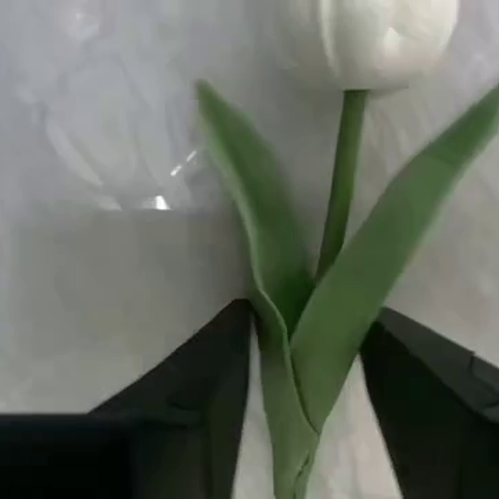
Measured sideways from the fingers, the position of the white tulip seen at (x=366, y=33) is 0.7 cm to the right.
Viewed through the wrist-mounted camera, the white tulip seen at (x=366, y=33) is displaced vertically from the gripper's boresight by 6.4 cm up.
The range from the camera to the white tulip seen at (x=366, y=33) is 8.6 cm.
